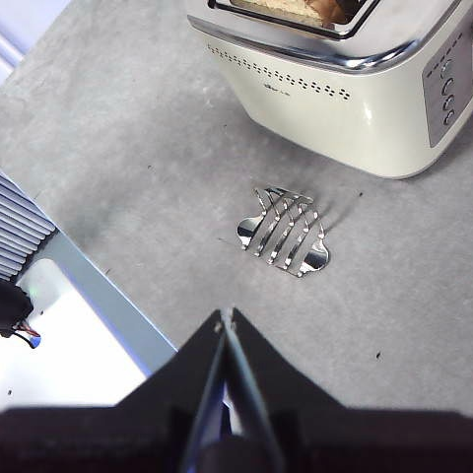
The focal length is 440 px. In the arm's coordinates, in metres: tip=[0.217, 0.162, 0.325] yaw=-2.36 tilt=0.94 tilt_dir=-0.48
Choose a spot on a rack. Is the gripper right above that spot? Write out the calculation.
Rack: pixel (283, 230)
Going straight down, the gripper lands at: (364, 438)
Offset right in the picture: about -0.057 m
Offset up in the picture: about 0.211 m
Picture right, in the arm's axes = (cos(yaw), sin(yaw)) = (cos(-2.36), sin(-2.36)) = (-0.710, -0.704)
Picture up, in the arm's axes = (-sin(yaw), cos(yaw)) = (0.704, -0.710)
Move = offset right * picture right + offset up * picture up = -0.057 * (-0.710, -0.704) + 0.211 * (0.704, -0.710) = (0.189, -0.110) m
New position = tip + move = (0.217, 0.162) + (0.189, -0.110) = (0.406, 0.052) m
Length of the move = sqrt(0.189^2 + (-0.110)^2) = 0.219 m
Lined up (within 0.02 m)? 0.219 >= 0.02, so no
